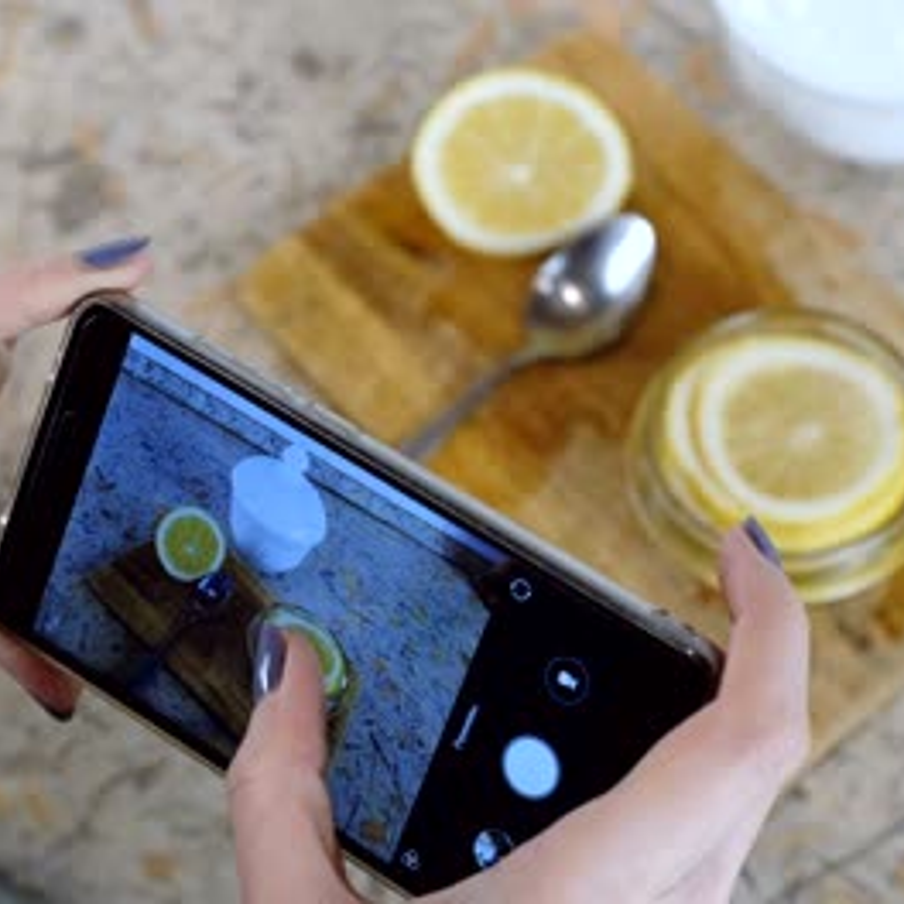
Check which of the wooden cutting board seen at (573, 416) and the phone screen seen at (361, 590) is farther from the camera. The wooden cutting board.
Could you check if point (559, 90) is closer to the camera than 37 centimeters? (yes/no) No.
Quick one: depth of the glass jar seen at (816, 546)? 60.6 centimeters.
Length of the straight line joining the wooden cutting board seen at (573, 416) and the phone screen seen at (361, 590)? 11.6 centimeters.
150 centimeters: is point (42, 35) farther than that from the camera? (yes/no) No.
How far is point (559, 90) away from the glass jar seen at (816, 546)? 14.4 centimeters.
